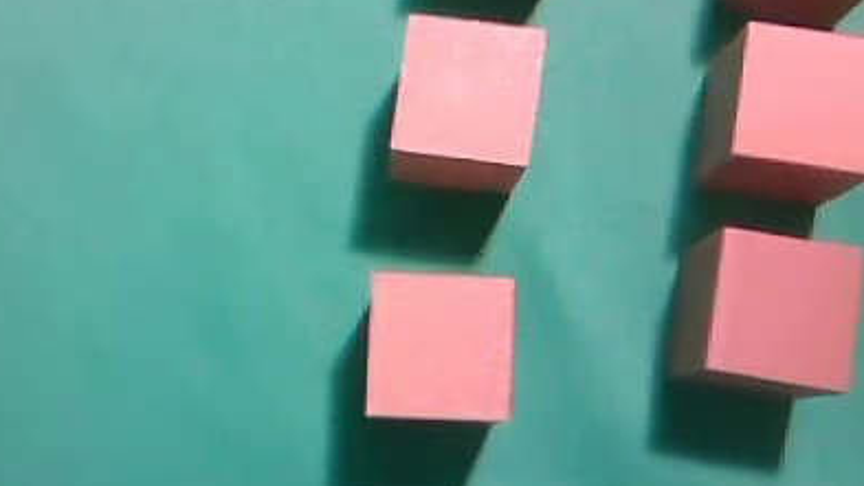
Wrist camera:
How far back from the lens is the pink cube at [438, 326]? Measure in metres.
0.231 m
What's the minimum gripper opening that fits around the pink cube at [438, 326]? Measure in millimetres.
30 mm
